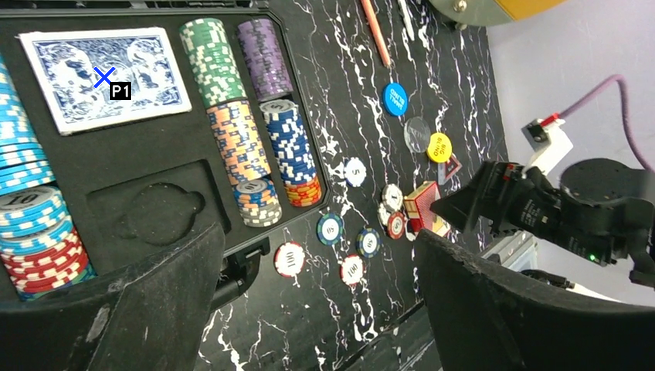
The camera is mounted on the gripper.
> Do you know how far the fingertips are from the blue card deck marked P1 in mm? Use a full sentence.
The distance separating the blue card deck marked P1 from the fingertips is 197 millimetres.
